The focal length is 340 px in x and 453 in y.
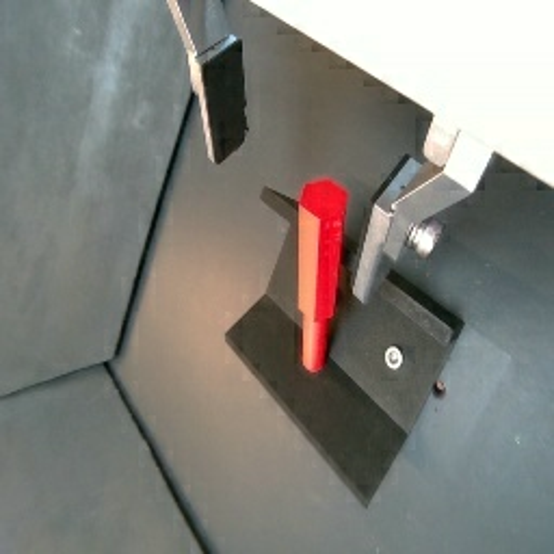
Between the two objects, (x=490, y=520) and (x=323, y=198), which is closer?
(x=323, y=198)

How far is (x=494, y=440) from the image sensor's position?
0.579 feet

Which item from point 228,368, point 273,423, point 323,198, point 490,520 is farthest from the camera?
point 228,368

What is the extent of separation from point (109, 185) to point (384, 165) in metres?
0.255

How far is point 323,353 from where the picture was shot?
0.688 ft

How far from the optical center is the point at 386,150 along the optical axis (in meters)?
0.213

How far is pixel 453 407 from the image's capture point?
0.188 m

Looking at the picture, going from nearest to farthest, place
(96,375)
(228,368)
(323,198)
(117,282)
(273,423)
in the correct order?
(323,198)
(273,423)
(228,368)
(117,282)
(96,375)

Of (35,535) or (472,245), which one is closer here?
(472,245)

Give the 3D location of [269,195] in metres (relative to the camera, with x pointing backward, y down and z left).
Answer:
(-0.205, -0.037, 0.001)

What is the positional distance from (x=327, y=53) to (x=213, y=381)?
0.710 feet

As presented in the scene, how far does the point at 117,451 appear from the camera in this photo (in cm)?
33.6

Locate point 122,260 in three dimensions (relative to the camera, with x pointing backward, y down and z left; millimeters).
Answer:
(-346, -12, 153)

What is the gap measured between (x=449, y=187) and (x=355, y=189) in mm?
146

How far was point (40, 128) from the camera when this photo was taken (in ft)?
1.017

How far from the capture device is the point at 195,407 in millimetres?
305

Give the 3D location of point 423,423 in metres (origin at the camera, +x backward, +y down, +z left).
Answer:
(-0.197, 0.064, -0.089)

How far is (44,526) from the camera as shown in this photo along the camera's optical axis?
30.6cm

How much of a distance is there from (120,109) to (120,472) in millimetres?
260

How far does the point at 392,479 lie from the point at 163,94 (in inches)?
11.76

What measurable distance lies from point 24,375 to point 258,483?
0.940 feet

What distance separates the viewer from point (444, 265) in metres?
0.192
